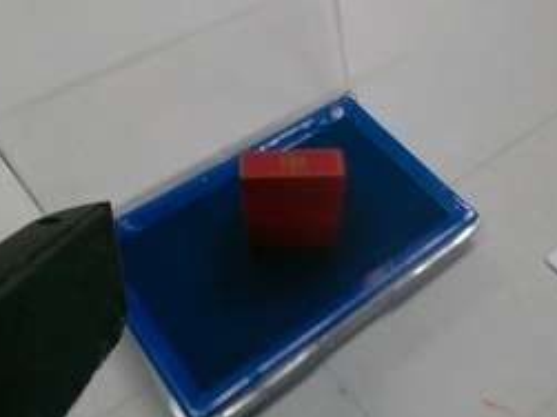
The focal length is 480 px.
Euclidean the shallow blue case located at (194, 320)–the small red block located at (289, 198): 53 millimetres.
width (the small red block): 33 millimetres.
